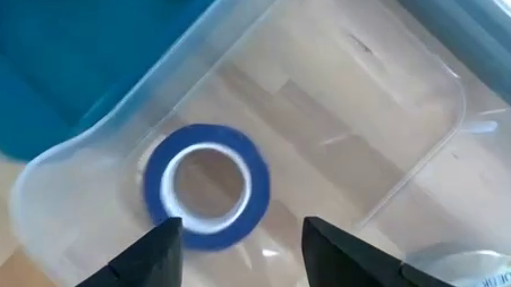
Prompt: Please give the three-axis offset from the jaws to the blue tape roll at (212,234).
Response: Estimate: 1.1 cm left, 3.5 cm down and 5.7 cm forward.

